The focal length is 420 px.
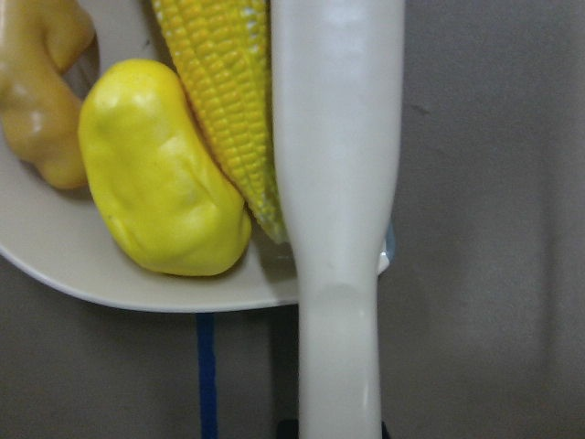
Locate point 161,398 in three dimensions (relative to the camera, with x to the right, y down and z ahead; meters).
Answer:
(-0.074, 0.100, 0.235)

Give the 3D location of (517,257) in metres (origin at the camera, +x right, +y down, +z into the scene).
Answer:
(0.103, 0.018, 0.195)

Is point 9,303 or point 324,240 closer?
point 324,240

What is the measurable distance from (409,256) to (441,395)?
73 mm

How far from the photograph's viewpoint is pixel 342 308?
124 millimetres

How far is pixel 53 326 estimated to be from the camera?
238 millimetres

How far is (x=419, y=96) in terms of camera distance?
190mm

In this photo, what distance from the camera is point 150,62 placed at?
16.5 cm

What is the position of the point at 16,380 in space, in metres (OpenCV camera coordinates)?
(-0.164, 0.096, 0.249)

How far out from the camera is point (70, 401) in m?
0.245

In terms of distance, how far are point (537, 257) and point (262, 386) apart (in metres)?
0.150

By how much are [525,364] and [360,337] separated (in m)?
0.126

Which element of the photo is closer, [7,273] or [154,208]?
[154,208]

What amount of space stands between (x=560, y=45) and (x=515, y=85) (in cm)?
2.4

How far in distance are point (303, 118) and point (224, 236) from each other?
66mm

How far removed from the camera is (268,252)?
0.199 meters

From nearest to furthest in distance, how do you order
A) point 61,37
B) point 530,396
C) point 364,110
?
point 364,110 < point 61,37 < point 530,396

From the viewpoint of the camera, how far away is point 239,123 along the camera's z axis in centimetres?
15.8

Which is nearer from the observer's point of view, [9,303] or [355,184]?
[355,184]

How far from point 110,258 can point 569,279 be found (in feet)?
0.690

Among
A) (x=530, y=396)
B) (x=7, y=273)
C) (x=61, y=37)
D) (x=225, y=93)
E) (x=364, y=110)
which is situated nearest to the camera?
(x=364, y=110)

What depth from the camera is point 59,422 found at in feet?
0.816

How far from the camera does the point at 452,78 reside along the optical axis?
18.7cm
